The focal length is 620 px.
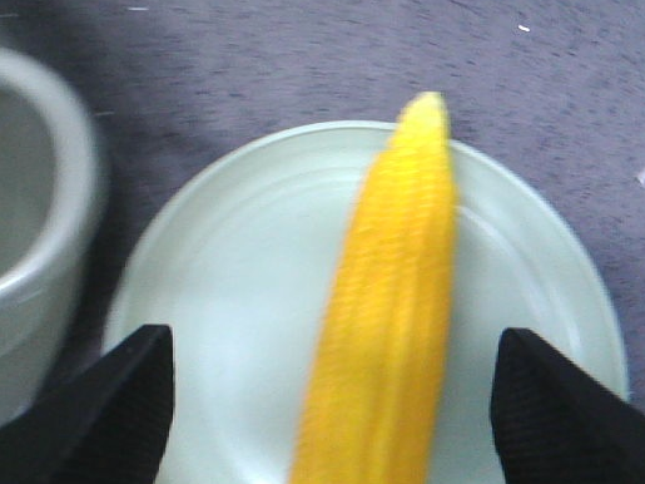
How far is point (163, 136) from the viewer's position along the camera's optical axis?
0.294 m

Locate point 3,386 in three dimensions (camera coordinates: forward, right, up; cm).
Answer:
(21.1, -10.5, -4.7)

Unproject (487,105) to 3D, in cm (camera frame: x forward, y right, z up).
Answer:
(30.4, 8.2, 6.8)

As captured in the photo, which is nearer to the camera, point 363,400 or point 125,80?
point 363,400

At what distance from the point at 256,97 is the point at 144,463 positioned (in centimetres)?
22.1

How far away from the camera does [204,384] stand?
0.852ft

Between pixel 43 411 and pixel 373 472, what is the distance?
14.8 cm

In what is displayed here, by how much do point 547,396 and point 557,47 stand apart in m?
0.268

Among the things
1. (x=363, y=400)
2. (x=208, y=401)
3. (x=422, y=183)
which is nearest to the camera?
(x=363, y=400)

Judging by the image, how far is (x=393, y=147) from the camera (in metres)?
0.246

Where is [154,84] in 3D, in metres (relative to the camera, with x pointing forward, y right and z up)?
(0.301, -0.081, 0.076)

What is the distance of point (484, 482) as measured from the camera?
25.3cm

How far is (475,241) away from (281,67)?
128mm

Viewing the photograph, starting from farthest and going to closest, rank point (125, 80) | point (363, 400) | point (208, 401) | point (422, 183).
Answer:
point (125, 80) > point (208, 401) > point (422, 183) > point (363, 400)

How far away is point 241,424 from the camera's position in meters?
0.258

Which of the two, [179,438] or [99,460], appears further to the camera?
[179,438]

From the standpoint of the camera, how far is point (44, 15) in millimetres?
308

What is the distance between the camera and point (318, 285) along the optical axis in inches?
10.75

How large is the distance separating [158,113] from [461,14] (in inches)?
6.40

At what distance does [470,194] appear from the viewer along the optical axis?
27.1cm

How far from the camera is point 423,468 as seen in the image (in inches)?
8.73

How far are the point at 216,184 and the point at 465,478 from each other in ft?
0.516

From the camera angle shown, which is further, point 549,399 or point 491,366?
point 491,366
